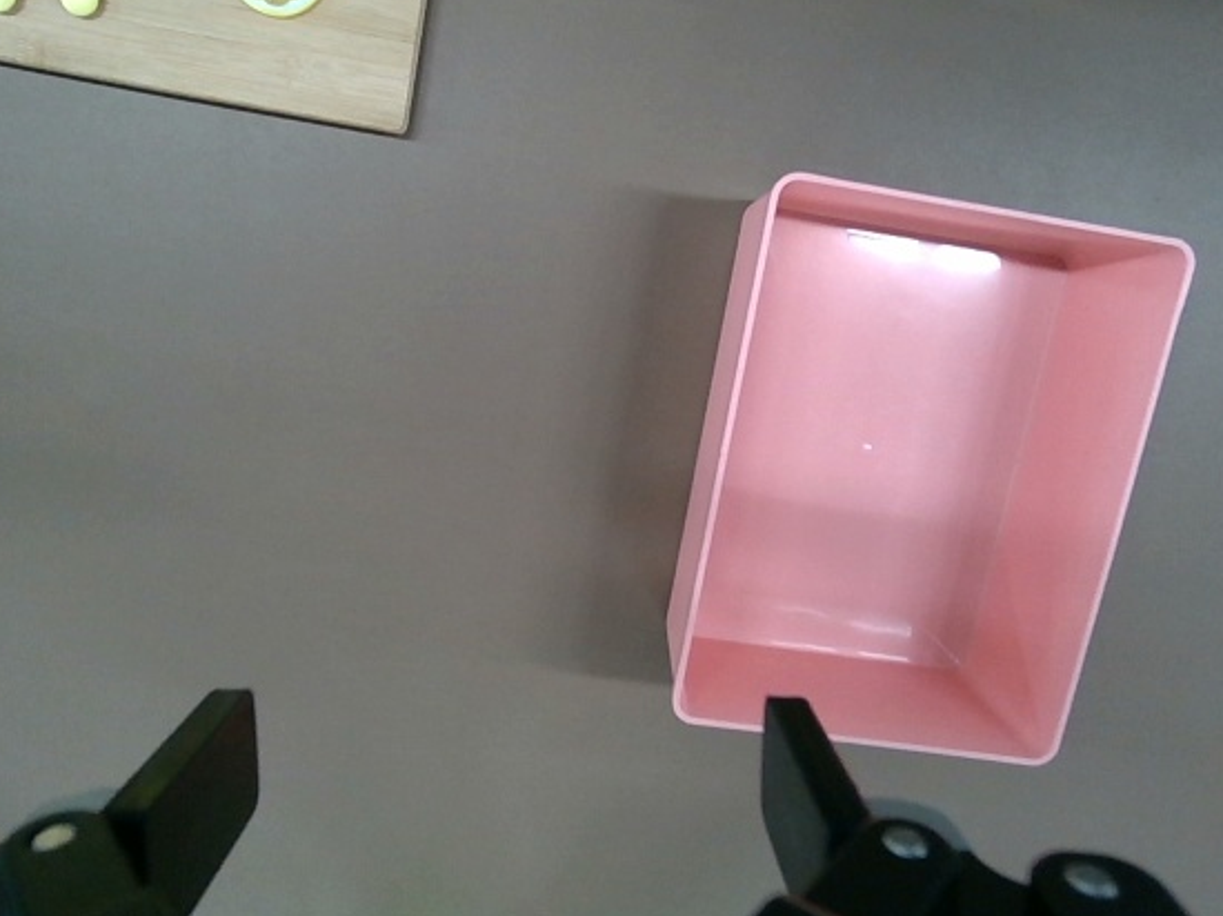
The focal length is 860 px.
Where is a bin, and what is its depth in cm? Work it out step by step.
Position in the image: (717, 463)
Edge pixels: (873, 746), (974, 206)
Size in the image = sqrt((974 - 873)^2 + (746 - 206)^2) = 549 px
Physical size ≈ 32.5 cm
Depth = focal length * physical size / size in the image = 860 * 32.5 / 549 = 50.9 cm
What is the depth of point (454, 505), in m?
0.58
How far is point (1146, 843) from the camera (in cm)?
64.8
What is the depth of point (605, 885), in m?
0.64
